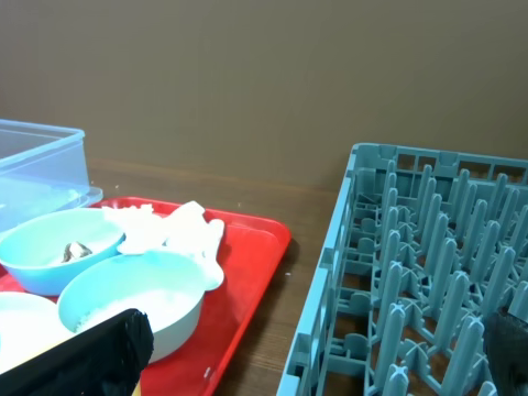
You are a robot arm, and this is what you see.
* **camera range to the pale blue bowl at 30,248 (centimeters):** 38.6
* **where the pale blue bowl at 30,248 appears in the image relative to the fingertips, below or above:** above
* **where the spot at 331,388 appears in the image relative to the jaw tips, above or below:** below
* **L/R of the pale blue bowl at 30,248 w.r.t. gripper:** left
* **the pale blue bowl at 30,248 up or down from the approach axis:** down
